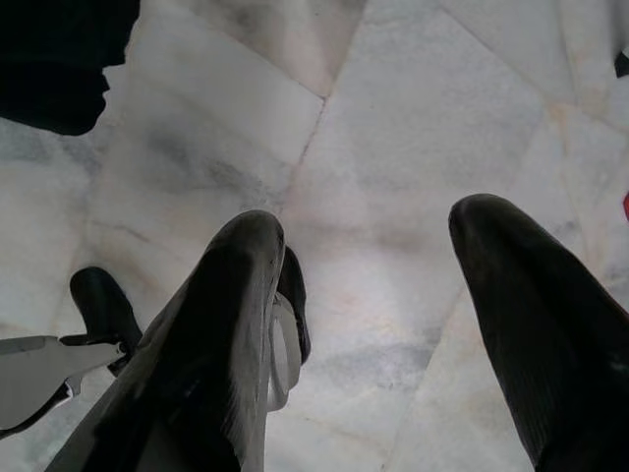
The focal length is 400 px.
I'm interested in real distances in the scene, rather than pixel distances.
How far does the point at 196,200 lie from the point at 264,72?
0.226m

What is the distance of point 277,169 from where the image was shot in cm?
62.6

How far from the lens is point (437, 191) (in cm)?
63.4

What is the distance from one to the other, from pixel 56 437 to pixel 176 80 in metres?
0.613

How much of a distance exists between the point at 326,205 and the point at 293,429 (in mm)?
378

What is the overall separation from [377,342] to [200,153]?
1.366 feet

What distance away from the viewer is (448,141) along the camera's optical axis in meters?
0.629

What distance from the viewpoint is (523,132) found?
2.087ft

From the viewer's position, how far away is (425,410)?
663 mm

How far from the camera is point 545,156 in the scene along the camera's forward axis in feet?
2.110

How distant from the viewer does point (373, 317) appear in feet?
2.120

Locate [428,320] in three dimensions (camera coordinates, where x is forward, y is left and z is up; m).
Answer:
(0.650, -0.188, -0.148)

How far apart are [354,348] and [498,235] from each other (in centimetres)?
60.2

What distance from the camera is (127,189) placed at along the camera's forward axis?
624mm

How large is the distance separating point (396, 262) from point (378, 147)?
185 millimetres

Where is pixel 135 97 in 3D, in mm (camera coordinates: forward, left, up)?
(612, 276, 204)

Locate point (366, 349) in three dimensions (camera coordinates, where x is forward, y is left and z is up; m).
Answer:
(0.650, -0.085, -0.196)

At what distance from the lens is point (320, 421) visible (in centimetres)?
66.0
